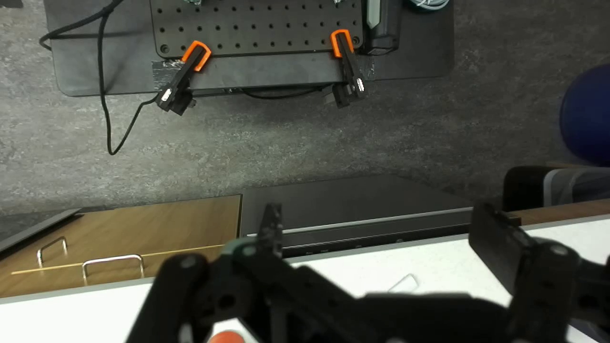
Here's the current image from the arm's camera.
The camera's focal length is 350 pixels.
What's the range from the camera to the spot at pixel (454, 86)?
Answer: The depth is 1.63 meters.
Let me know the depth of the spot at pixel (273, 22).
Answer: Estimated at 0.58 meters.
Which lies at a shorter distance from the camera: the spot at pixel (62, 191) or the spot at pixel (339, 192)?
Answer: Should be the spot at pixel (339, 192).
